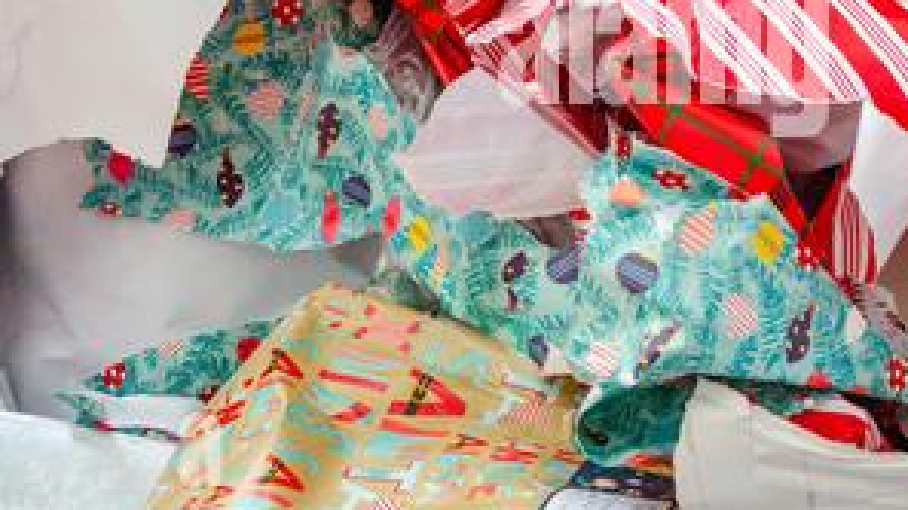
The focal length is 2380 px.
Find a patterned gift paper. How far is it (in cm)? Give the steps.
Location: (655, 297)
Edges: (392, 248), (906, 346)
Apparent size = √((906 - 392)² + (346 - 248)²) = 523 px
Physical size ≈ 26.6 cm
Distance from the camera = focal length × physical size / apparent size = 2380 × 26.6 / 523 = 121.0 cm
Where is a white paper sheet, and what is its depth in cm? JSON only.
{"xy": [894, 484], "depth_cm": 115.6}
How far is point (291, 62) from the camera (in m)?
1.41
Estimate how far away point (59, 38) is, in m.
1.34
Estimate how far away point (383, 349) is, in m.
1.29
